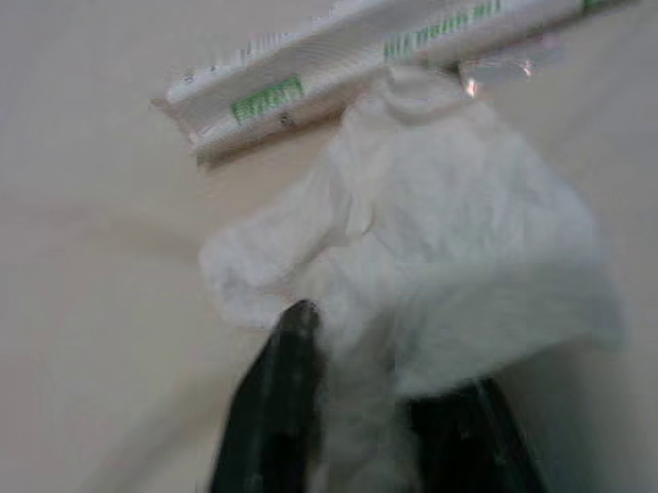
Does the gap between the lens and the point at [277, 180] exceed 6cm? yep
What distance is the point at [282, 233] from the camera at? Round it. approximately 12cm
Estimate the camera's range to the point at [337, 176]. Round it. approximately 11cm
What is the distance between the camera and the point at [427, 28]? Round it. approximately 11cm
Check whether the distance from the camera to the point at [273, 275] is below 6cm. nope
